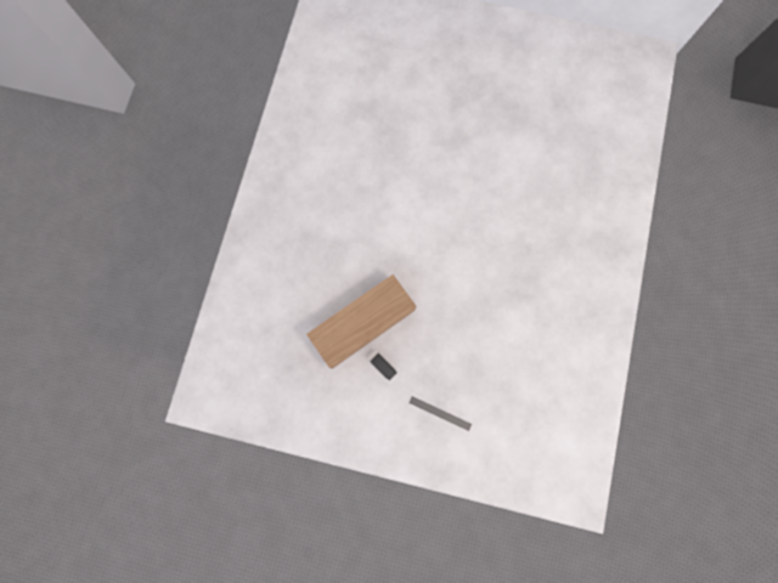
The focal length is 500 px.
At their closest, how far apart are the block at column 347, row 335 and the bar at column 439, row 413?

Approx. 9 centimeters

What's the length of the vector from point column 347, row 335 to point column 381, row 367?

Approx. 7 centimeters

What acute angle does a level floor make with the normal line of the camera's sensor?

Approx. 79 degrees

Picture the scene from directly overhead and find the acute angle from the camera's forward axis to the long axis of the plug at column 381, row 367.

Approx. 45 degrees

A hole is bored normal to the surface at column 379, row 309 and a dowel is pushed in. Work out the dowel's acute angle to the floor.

Approx. 90 degrees

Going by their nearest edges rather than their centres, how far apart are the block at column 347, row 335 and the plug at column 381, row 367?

Approx. 1 centimeter

